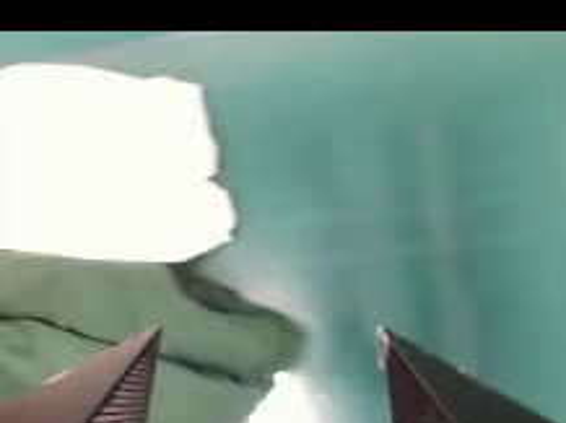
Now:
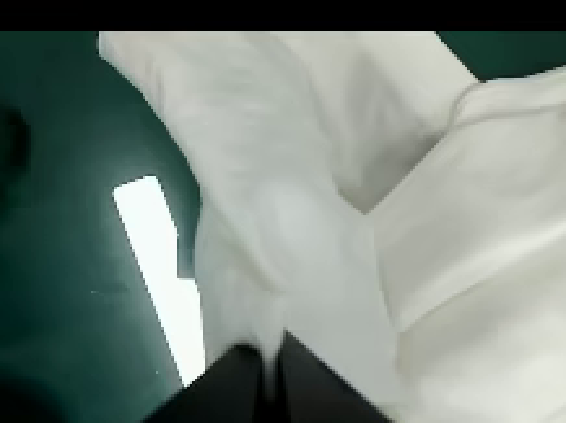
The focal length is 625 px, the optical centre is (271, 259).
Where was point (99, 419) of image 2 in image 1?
out of view
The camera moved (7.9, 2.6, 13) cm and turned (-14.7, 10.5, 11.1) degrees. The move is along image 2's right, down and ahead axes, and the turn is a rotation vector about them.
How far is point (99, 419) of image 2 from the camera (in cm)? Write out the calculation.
In image 1: out of view, so can't triangulate
Depth by eye ≈ 36.1 cm
